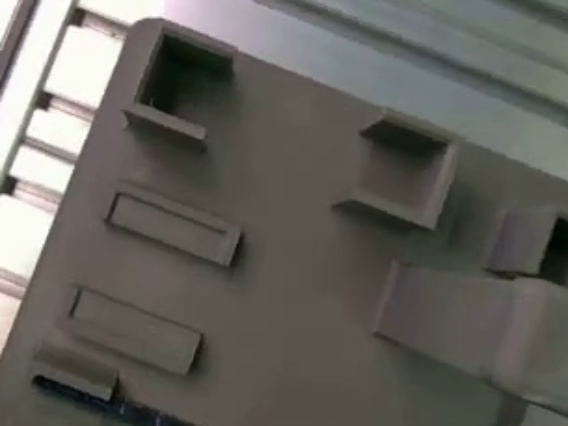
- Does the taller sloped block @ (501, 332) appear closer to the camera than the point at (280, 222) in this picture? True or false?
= true
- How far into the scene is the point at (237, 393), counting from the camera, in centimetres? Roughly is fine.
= 31
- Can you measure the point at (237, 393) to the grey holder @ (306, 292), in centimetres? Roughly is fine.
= 5
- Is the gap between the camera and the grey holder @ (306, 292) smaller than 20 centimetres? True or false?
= false
